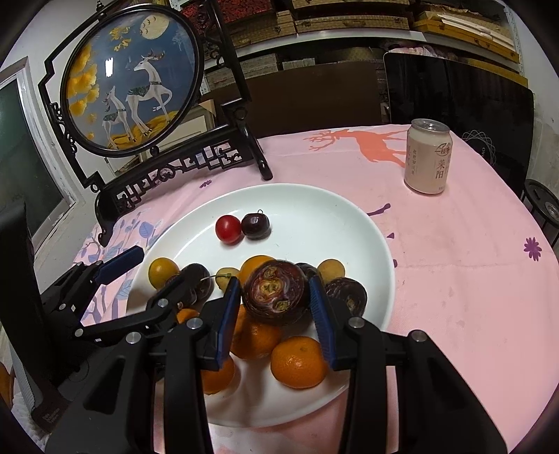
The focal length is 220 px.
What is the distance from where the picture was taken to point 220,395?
125mm

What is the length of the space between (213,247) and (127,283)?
140mm

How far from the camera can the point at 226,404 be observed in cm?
11.9

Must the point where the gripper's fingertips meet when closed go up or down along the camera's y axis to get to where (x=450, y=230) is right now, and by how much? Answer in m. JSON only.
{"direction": "up", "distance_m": 0.034}

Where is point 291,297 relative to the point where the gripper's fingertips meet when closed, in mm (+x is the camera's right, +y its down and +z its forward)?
(7, 0, -18)

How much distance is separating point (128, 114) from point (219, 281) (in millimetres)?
347

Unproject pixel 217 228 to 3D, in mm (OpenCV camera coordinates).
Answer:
(-66, 0, 235)

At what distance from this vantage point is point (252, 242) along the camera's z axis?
24.0 cm

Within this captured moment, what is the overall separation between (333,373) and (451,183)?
296 mm

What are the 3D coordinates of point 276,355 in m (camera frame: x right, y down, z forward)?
(0.000, 0.081, 0.120)

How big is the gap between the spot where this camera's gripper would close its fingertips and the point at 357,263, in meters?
0.087

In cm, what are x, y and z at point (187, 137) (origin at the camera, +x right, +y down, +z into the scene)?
(-50.0, -51.0, 105.5)

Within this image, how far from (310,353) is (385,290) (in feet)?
0.228

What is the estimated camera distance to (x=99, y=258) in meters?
0.322

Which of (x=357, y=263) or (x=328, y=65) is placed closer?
(x=357, y=263)

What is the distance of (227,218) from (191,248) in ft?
0.210

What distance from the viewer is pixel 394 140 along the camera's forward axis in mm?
355

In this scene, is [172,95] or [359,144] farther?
[359,144]

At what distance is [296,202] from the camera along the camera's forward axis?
0.249m

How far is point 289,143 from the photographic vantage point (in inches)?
17.01

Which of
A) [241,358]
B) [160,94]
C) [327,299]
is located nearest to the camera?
[327,299]

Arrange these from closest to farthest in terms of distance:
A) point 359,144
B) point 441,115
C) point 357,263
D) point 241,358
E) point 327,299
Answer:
point 327,299 < point 241,358 < point 357,263 < point 359,144 < point 441,115

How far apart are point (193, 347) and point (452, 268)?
0.216 m

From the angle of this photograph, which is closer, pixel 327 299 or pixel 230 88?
pixel 327 299

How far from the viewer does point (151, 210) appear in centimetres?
37.6

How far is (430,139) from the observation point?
18.6 centimetres

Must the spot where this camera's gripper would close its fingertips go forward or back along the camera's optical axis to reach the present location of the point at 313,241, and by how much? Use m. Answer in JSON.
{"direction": "forward", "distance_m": 0.090}
